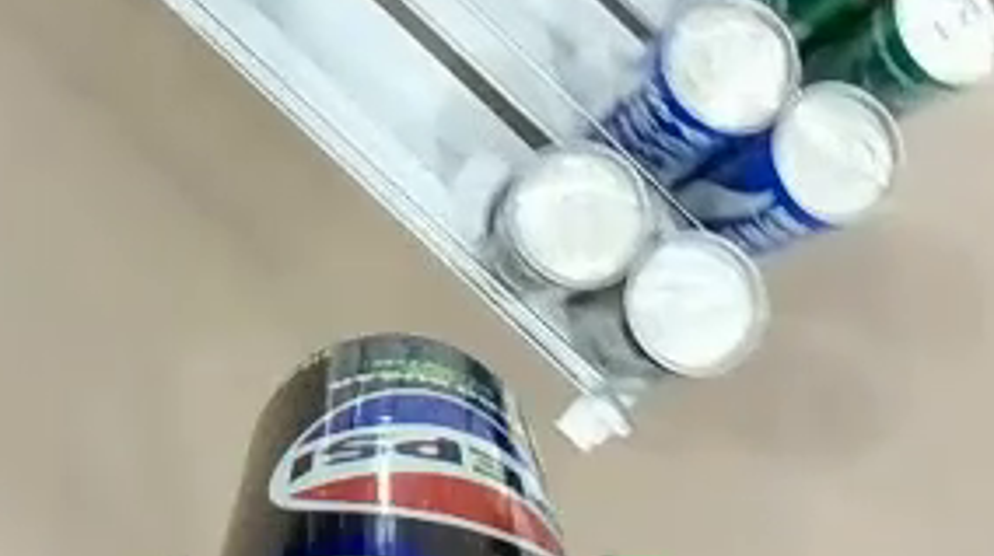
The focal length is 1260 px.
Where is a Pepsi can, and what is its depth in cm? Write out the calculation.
Position in the image: (719, 82)
Edge pixels: (651, 46), (758, 131)
Apparent size = √((758 - 651)² + (131 - 46)²) = 137 px
Actual size ≈ 4.9 cm
Distance = focal length × actual size / apparent size = 1260 × 4.9 / 137 = 45.1 cm
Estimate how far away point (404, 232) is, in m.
0.566
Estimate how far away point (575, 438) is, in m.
0.556
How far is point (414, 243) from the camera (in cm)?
56.6
